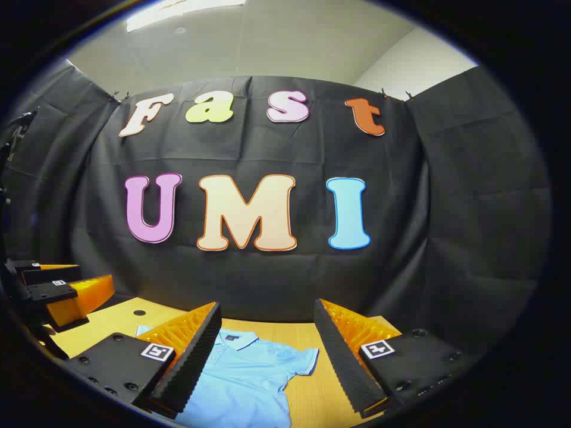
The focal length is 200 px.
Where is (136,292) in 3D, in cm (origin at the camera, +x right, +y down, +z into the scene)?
(-66.3, 40.1, 58.7)

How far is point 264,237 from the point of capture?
0.666 meters

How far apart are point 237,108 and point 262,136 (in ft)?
0.731

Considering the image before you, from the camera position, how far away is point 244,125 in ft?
2.470

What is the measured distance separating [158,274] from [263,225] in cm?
47.9

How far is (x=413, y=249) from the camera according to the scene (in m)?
0.733

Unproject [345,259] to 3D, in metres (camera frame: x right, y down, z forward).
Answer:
(0.230, 0.193, 0.679)

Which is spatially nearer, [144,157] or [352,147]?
[144,157]

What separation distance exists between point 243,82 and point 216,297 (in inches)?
47.65

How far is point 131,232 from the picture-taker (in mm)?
554

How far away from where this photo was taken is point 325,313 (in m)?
0.118

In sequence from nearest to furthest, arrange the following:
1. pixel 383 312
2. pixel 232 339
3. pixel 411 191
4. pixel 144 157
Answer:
pixel 232 339 < pixel 144 157 < pixel 383 312 < pixel 411 191

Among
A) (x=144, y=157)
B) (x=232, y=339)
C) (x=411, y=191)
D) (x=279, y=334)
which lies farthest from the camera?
(x=411, y=191)

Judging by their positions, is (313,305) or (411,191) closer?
(313,305)

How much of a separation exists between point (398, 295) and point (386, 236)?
0.337 m

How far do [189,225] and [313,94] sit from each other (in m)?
0.991

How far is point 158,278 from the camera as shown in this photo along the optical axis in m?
0.590

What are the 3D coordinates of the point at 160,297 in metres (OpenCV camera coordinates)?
(-0.525, 0.405, 0.604)

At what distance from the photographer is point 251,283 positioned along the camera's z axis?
64.5cm

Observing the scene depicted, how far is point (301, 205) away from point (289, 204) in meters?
0.045

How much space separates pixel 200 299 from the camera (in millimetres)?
625

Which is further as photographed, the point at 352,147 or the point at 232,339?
the point at 352,147

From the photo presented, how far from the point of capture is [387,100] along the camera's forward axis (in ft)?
3.061
